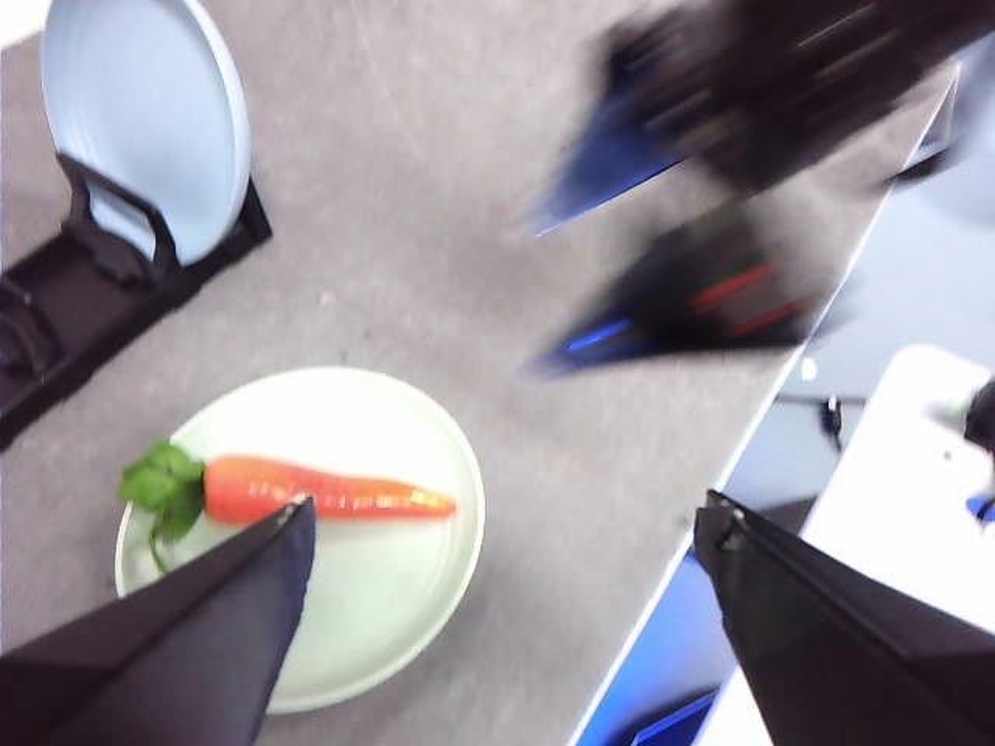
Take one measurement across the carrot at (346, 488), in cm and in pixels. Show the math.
Physical size ≈ 12.0 cm
Edge pixels: (204, 488), (425, 488)
Size in the image = 425 − 204 = 221 px
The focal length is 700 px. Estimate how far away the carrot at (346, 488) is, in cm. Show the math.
Distance from the camera = focal length × physical size ÷ size in the image = 700 × 12.0 ÷ 221 = 38.0 cm
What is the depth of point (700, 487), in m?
0.43
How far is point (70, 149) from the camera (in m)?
0.52
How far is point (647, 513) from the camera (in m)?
0.42
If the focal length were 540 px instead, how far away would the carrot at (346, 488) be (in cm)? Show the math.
Distance from the camera = focal length × physical size ÷ size in the image = 540 × 12.0 ÷ 221 = 29.3 cm
